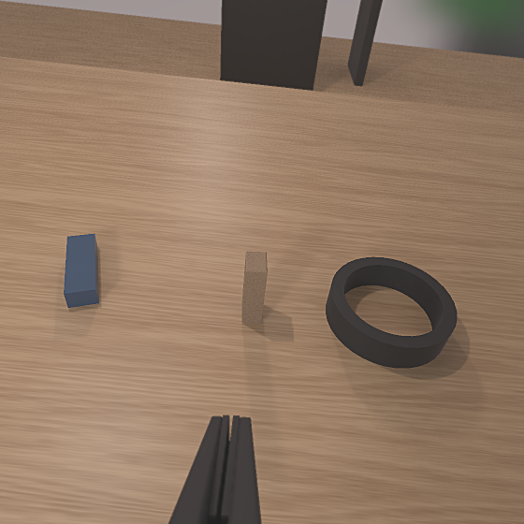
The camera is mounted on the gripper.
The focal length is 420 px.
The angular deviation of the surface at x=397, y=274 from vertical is 0 deg.
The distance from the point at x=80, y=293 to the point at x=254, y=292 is 5.2 inches.
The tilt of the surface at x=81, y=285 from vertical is 89 deg.
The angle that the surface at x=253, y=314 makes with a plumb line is 0 deg.
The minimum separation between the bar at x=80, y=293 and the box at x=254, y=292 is 4.4 inches.
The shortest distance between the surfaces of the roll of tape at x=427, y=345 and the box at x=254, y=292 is 2.1 inches.
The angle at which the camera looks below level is 41 deg.
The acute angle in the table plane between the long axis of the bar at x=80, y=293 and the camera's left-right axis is 73 deg.
